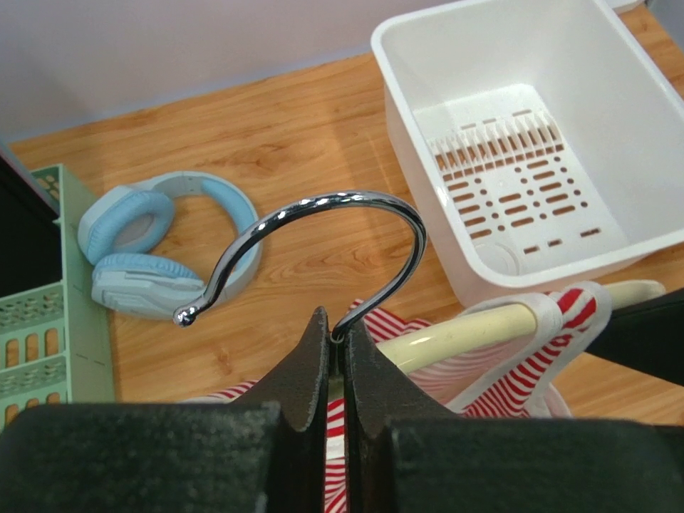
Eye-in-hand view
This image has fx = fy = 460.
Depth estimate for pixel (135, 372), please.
55 centimetres or so.

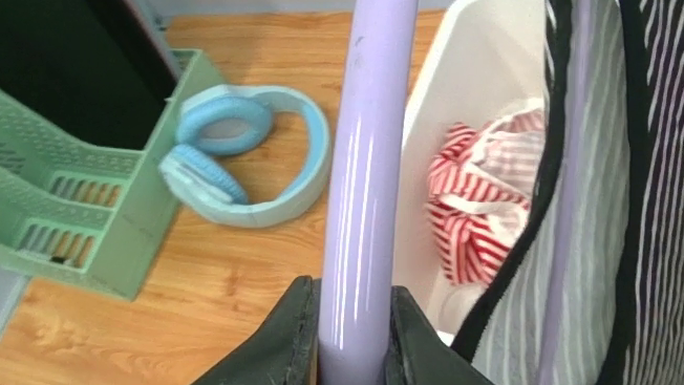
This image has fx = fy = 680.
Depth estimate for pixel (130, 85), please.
85 centimetres or so.

